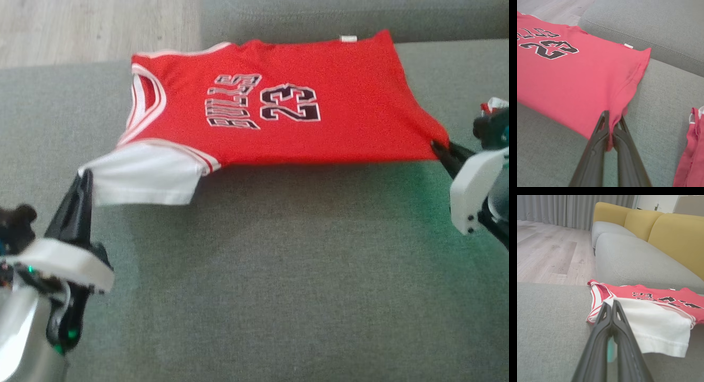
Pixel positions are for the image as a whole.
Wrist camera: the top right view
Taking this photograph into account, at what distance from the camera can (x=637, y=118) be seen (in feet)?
0.627

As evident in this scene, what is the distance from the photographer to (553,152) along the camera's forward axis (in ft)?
0.487

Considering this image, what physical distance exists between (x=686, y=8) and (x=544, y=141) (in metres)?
0.653

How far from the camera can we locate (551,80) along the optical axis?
0.176m

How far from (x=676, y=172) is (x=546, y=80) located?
20.6 centimetres

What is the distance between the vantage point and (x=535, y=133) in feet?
0.519

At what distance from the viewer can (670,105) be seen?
21.7 cm

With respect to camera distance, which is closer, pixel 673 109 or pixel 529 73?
pixel 529 73

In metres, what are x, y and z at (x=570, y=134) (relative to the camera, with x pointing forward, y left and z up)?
(0.163, 0.052, -0.053)

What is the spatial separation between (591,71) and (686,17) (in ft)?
1.573

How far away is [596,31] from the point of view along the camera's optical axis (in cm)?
43.8

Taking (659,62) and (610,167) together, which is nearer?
(610,167)

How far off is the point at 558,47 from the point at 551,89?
95mm

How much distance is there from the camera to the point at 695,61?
39.2cm

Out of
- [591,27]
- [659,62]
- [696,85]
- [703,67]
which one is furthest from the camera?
[591,27]

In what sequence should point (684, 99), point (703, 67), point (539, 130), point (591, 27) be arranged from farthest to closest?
point (591, 27)
point (703, 67)
point (684, 99)
point (539, 130)

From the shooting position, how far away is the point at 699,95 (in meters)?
0.249

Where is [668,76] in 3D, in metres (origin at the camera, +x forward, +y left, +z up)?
(0.273, -0.122, 0.036)

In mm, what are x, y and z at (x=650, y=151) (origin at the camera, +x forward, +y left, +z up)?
(164, -53, -78)

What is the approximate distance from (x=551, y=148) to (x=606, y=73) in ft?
0.406

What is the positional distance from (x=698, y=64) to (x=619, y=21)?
0.921 ft

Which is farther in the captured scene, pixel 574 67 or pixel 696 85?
pixel 696 85

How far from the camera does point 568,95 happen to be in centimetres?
16.1
